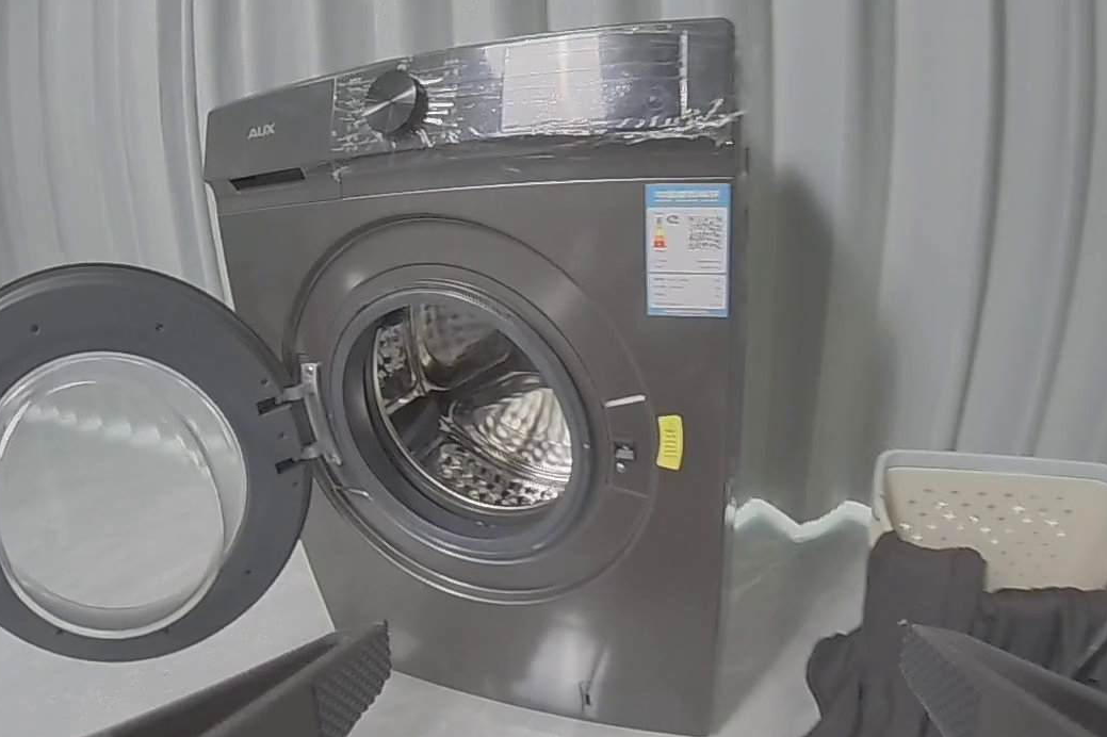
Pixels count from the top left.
(1) Image-space vertical direction needed to move the cream perforated plastic laundry basket at (1048,522) onto the energy label at (685,238): up or down?
a) down
b) up
Solution: b) up
(2) If the cream perforated plastic laundry basket at (1048,522) were picked up and set down at the energy label at (685,238), which way would it have moved across the image: left or right?
a) right
b) left
Solution: b) left
(3) Quick one: is the cream perforated plastic laundry basket at (1048,522) closer to the lens than the energy label at (685,238), or farther?
a) closer
b) farther
Solution: b) farther
(4) Would the robot find the energy label at (685,238) narrow enough for its fingers, which open to 0.05 m?
a) No
b) Yes
Solution: a) No
